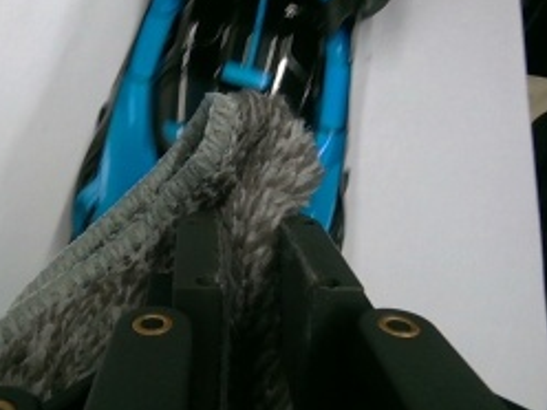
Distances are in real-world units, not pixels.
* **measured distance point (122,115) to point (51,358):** 0.062 m.
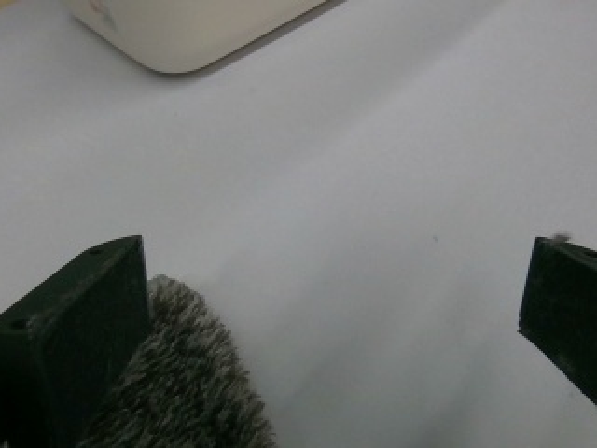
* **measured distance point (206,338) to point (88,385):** 0.060 m.
